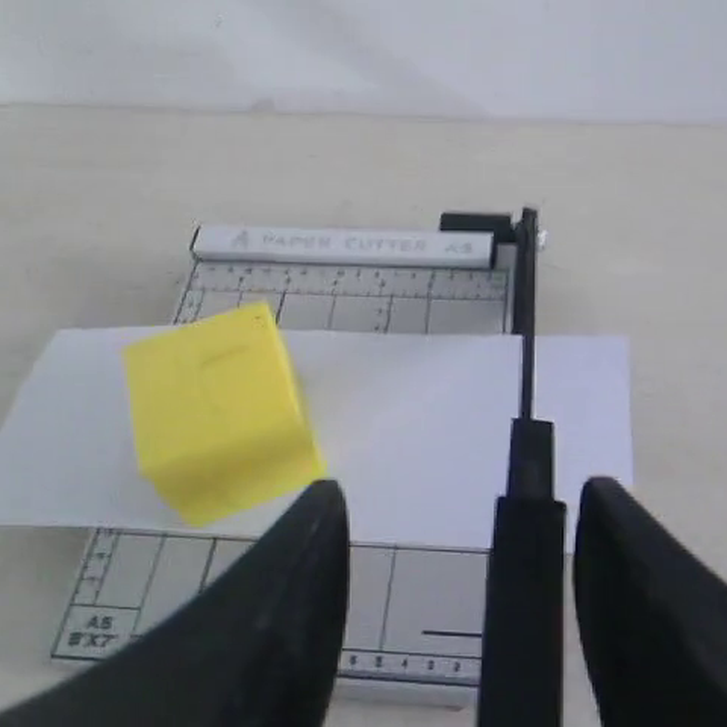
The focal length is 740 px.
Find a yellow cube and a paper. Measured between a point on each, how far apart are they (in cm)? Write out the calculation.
Yellow cube: at (221, 430), depth ≈ 28.3 cm
Paper: at (414, 412), depth ≈ 35.1 cm
Gap across the image ≈ 6.8 cm
Depth gap = 35.1 - 28.3 = 6.8 cm
Total distance = √(gap across the image² + depth gap²) = √(6.8² + 6.8²) = 9.6 cm
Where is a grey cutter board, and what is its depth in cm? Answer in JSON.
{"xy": [414, 627], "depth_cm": 29.6}
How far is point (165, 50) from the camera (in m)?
0.501
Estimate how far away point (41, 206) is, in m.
0.498
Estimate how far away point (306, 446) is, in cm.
30.7
